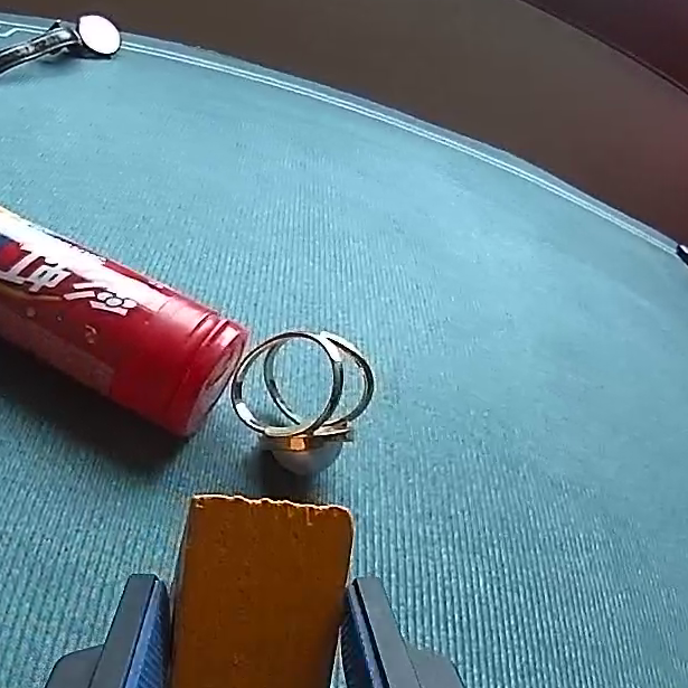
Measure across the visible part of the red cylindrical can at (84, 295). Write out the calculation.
Real size ≈ 3.1 cm
Edge pixels: (47, 364), (105, 258)
Size in pixels = √((105 - 47)² + (364 - 258)²) = 121 px
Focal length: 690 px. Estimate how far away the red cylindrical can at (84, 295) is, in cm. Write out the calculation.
Distance from the camera = focal length × real size / size in pixels = 690 × 3.1 / 121 = 17.7 cm
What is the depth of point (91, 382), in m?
0.169
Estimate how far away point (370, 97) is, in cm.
60.9
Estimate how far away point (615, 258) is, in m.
0.404
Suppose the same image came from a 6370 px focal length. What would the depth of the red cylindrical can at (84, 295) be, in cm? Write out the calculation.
Distance from the camera = focal length × real size / size in pixels = 6370 × 3.1 / 121 = 163.2 cm
